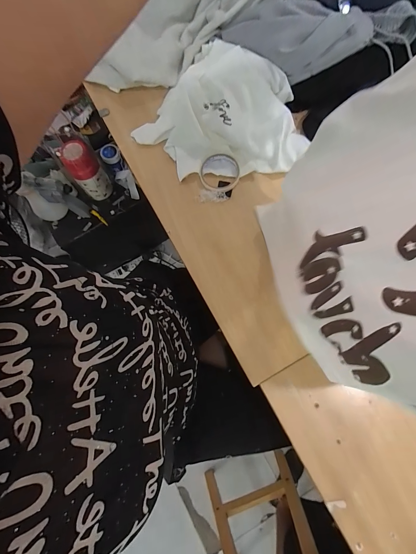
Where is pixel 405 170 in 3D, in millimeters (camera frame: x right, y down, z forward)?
(218, -118, 282)

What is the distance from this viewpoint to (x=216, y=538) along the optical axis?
1.054 meters

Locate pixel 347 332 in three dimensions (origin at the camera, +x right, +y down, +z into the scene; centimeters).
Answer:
(17.7, 7.0, 32.3)

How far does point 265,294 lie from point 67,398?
0.389 meters

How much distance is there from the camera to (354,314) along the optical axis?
0.314 meters

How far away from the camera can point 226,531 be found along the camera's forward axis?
0.843 metres

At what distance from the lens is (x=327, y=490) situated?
429mm

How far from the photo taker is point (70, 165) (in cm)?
77.1

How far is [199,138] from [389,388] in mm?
551

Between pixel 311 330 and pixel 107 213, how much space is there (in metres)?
0.817

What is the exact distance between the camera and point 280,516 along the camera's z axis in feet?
2.752

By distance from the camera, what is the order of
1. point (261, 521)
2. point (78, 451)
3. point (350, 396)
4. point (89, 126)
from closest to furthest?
point (78, 451) < point (350, 396) < point (89, 126) < point (261, 521)

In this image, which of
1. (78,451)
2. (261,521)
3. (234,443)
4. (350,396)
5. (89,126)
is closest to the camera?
(78,451)

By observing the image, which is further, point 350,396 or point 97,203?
point 97,203

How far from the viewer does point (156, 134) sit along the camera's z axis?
580mm

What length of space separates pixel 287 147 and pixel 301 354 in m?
0.435

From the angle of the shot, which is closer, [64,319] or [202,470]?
[64,319]

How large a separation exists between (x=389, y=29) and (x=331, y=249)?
0.518 meters

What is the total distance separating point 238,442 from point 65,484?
0.432m

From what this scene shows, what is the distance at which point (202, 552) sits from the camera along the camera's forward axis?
3.449 ft

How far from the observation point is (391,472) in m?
0.428

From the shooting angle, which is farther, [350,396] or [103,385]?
[350,396]

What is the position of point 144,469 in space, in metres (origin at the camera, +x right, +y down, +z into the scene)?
(-0.050, 0.151, 0.199)
